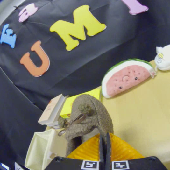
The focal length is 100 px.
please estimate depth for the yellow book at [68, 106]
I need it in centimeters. 63 centimeters
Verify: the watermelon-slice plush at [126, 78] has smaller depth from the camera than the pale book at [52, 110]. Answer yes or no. yes
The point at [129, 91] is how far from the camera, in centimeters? 51 centimeters
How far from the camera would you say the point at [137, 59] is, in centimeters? 46 centimeters
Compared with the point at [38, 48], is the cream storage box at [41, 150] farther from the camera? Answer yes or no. no
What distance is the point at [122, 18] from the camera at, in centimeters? 55 centimeters
